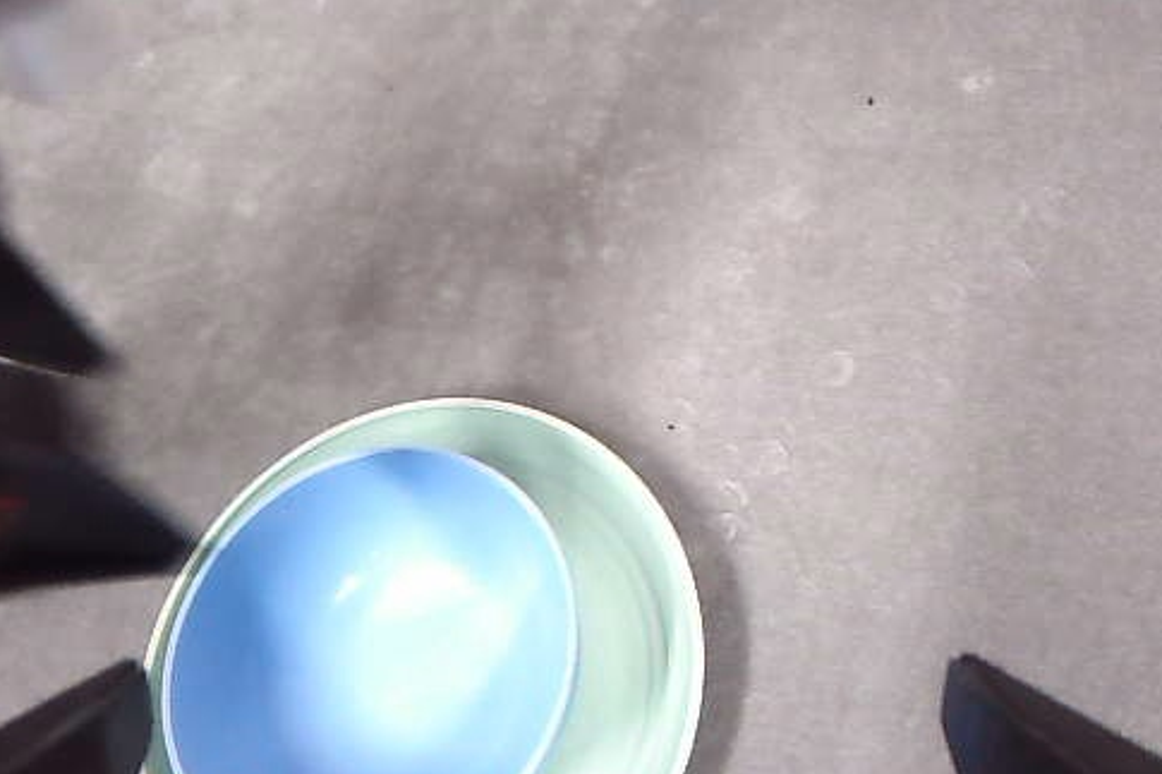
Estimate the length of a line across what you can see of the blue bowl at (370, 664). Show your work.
Physical size ≈ 13.3 cm
Edge pixels: (166, 661), (573, 661)
Apparent size = 573 − 166 = 407 px
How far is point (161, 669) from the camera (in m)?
0.380
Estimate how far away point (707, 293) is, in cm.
43.0
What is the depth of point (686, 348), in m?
0.421
